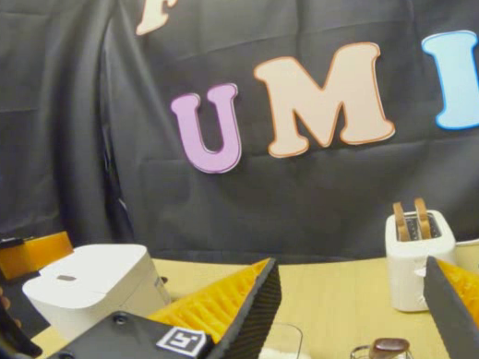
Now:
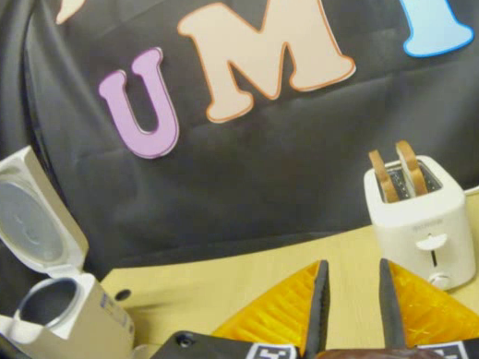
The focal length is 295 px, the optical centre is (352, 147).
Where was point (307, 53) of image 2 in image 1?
[358, 114]
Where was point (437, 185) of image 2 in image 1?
[438, 234]
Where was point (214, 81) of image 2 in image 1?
[279, 123]
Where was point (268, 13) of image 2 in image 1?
[330, 74]
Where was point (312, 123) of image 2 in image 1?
[352, 170]
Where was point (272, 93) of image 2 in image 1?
[325, 142]
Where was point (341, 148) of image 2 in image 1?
[372, 194]
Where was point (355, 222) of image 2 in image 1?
[372, 254]
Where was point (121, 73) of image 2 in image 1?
[195, 96]
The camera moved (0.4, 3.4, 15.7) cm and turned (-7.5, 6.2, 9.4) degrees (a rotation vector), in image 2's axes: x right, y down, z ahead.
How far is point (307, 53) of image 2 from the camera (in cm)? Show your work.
Same point in image 1: (358, 114)
Lens distortion: too large to triangulate
Depth by eye ≈ 62.8 cm
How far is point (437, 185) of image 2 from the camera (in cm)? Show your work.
Same point in image 1: (438, 234)
Lens distortion: too large to triangulate
Depth by eye ≈ 41.7 cm
